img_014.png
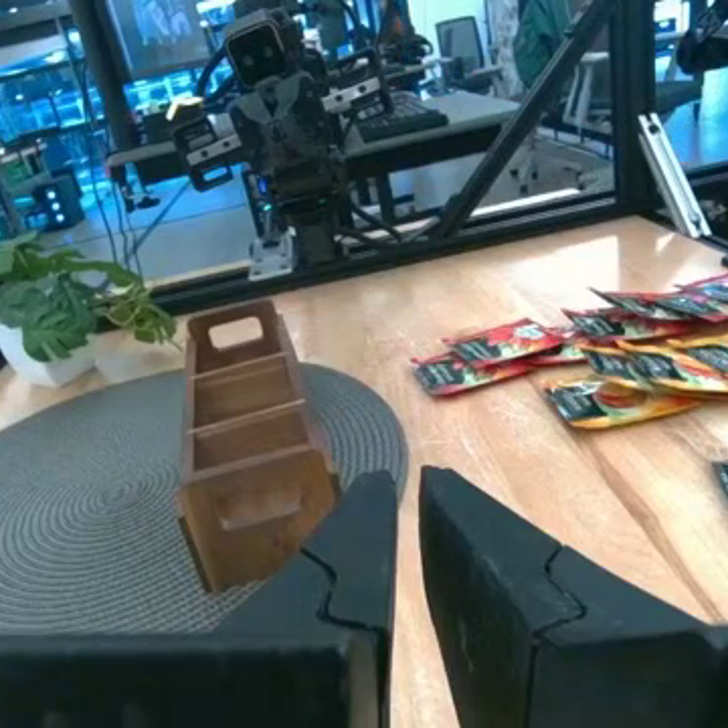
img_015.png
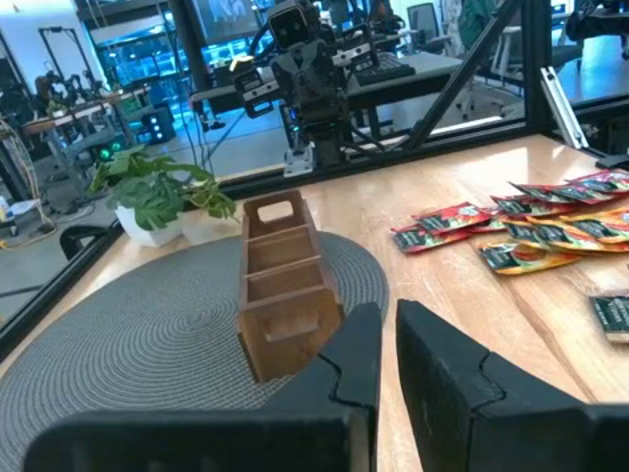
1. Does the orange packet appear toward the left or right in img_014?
right
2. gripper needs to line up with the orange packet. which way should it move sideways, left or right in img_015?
right
